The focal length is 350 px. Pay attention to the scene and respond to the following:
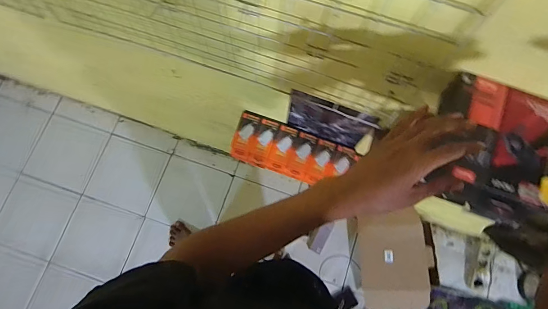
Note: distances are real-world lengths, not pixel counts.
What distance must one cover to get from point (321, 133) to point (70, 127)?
4.048 ft

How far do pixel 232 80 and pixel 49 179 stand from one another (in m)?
0.93

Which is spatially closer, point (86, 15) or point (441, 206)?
point (86, 15)

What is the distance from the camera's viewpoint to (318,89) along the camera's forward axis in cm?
71.1

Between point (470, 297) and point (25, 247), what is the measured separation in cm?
185.2

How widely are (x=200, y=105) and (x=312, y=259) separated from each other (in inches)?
32.28

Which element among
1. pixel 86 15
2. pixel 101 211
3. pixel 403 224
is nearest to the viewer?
pixel 86 15

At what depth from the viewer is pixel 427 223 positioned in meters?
1.45

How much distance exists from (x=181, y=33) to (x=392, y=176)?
1.614 ft

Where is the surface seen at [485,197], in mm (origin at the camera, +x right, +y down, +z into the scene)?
(296, 59, 488)

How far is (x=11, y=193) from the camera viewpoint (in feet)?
4.99

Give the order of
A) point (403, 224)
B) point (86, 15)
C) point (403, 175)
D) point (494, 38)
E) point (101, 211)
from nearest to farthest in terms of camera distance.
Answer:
point (403, 175)
point (494, 38)
point (86, 15)
point (403, 224)
point (101, 211)

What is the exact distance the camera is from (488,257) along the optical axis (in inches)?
55.76

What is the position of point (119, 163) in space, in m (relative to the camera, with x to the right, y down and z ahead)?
(-0.694, 0.042, 1.570)

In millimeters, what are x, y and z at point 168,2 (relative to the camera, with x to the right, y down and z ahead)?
(-177, -254, 582)

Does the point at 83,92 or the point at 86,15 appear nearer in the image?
the point at 86,15

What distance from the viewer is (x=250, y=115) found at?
969mm

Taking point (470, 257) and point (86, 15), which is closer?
point (86, 15)

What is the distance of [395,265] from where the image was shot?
137.5 cm

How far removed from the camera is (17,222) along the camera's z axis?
1.50 m

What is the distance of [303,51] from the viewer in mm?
573

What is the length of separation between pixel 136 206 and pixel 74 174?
32.3 centimetres

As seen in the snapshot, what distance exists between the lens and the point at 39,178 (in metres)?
1.56
